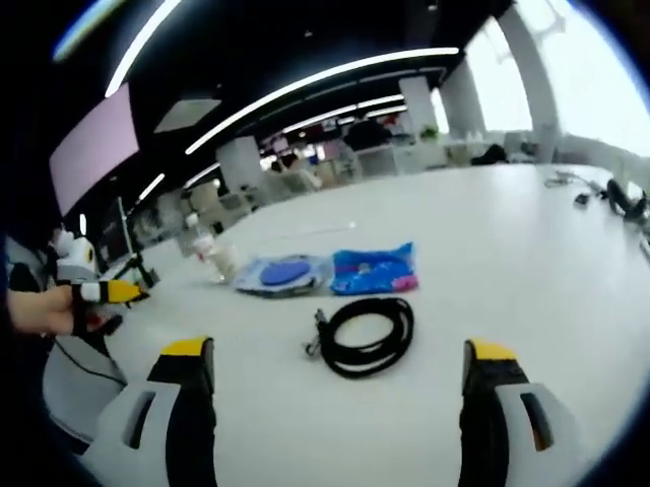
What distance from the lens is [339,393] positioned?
0.172 metres

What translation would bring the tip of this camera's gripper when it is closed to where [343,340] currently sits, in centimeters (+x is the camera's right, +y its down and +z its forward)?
(-0.2, 5.2, 10.6)

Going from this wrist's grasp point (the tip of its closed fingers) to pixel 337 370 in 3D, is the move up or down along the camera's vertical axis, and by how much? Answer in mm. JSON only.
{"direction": "down", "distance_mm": 70}

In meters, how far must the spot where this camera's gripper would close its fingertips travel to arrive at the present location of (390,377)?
0.091

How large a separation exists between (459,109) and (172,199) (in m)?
7.306

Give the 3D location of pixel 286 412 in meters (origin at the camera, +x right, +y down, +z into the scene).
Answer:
(-0.047, 0.161, 0.161)

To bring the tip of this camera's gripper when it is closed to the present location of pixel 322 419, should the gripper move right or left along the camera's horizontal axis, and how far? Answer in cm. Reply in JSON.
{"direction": "left", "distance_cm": 2.3}

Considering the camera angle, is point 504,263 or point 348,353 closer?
point 348,353

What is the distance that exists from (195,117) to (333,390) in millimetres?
4083

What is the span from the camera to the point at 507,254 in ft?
0.862

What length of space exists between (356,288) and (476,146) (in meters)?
3.005

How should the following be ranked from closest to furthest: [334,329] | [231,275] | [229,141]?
[334,329] → [231,275] → [229,141]

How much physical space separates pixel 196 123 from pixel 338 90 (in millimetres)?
3350

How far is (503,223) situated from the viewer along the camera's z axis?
0.343 m

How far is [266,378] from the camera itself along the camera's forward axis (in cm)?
20.4

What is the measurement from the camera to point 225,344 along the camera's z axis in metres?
0.269

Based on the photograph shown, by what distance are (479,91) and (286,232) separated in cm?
443.5

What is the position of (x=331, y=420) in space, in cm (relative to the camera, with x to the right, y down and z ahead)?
(-0.3, 15.4, 14.6)

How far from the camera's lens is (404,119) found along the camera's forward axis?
4558 millimetres

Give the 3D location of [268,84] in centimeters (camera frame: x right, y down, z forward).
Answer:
(-126.0, -308.0, 305.2)

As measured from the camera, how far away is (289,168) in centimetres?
249.9

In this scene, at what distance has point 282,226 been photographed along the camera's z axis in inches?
29.45

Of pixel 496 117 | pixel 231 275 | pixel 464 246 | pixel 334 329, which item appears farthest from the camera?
pixel 496 117

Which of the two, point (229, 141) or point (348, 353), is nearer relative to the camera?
point (348, 353)

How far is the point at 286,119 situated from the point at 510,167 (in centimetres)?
541.4

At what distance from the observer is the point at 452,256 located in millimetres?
312

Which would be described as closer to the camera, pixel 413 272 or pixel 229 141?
pixel 413 272
